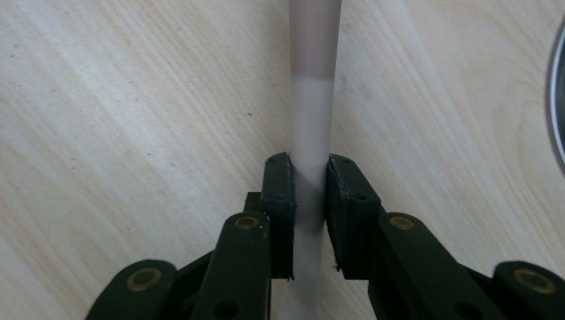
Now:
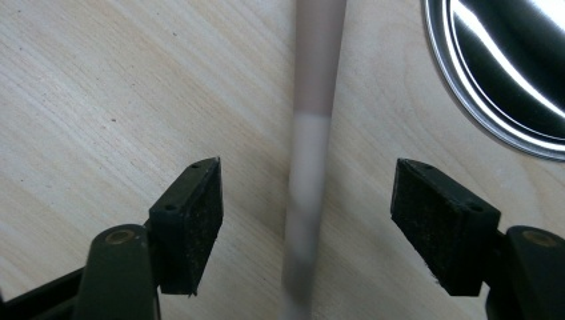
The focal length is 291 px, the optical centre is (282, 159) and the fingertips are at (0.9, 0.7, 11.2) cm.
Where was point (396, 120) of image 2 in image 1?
[499, 162]
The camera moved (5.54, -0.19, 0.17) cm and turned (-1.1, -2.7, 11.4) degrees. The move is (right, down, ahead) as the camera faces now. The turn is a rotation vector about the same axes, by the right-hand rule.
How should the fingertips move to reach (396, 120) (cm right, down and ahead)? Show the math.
Same point in image 1: (499, 162)
Lens distortion: small
With the camera's turn undone = (499, 162) rotated by (1.1, 2.7, -11.4) degrees = (517, 110)
Parallax in x = 517 - 396 = 121 px
Pixels from centre = 517 - 282 = 235 px
Depth = (focal length * move right - pixels from centre * move ahead) / parallax = (291 * 5.54 - 235 * 0.17) / 121 = (1612.14 - 39.95) / 121 = 1572.19 / 121 = 13.0 cm
Right of the camera = (x - centre x) * depth / focal length = (396 - 282) * 13.0 / 291 = 5.1 cm
Down from the camera = (y - centre y) * depth / focal length = (120 - 159) * 13.0 / 291 = -1.7 cm
From the fingertips = (right, down, depth) - fingertips = (5.1, -1.7, 13.0) - (0.9, 0.7, 11.2) = (4.2, -2.4, 1.8) cm
Would closing now pinch that exact spot? no
